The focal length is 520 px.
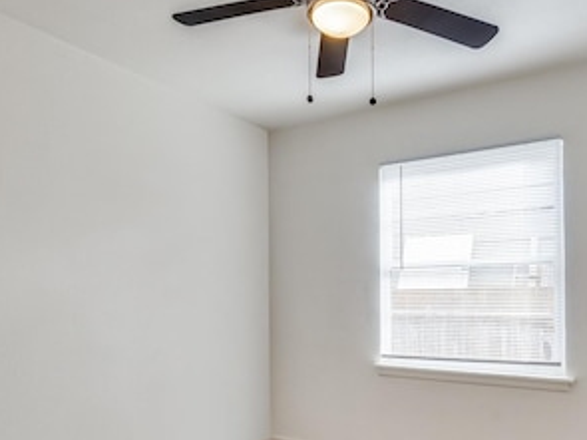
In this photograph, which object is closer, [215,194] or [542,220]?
[542,220]

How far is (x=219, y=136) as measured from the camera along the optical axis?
3.86 meters

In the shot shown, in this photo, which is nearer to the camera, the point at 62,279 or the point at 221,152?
the point at 62,279

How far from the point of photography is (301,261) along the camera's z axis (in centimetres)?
403

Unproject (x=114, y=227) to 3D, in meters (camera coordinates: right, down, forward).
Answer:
(-1.01, 0.07, 3.05)

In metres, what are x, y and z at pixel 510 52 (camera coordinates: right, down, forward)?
(1.19, -0.88, 2.90)

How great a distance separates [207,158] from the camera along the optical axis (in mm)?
3746

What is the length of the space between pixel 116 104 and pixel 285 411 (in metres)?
2.50

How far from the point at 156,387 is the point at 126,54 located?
1927mm

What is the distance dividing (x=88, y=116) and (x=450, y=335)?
2559 millimetres

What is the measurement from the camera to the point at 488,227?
326 cm

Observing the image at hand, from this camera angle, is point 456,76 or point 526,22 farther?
point 456,76

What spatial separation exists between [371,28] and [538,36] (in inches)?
33.9

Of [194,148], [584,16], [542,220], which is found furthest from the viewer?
[194,148]

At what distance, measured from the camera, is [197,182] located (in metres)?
3.64

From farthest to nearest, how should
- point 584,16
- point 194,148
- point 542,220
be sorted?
point 194,148 → point 542,220 → point 584,16

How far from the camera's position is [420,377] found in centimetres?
333

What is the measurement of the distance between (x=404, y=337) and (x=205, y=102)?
2.14m

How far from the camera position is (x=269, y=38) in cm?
279

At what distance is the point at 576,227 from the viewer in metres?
2.91

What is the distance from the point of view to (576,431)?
9.02ft

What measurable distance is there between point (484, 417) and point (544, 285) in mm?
901

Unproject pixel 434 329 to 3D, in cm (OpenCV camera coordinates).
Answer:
(98, 76, 341)
